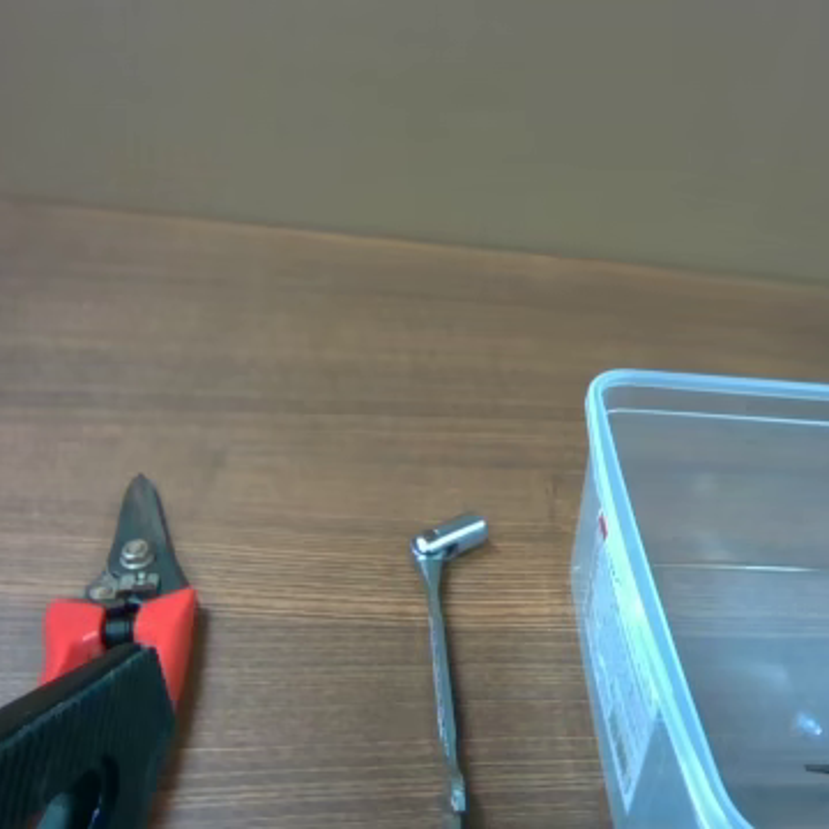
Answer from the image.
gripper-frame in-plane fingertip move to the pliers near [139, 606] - left: 14 centimetres, down: 11 centimetres
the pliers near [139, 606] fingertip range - 23 centimetres
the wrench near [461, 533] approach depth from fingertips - 20 centimetres
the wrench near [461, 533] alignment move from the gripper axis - left: 3 centimetres, down: 12 centimetres
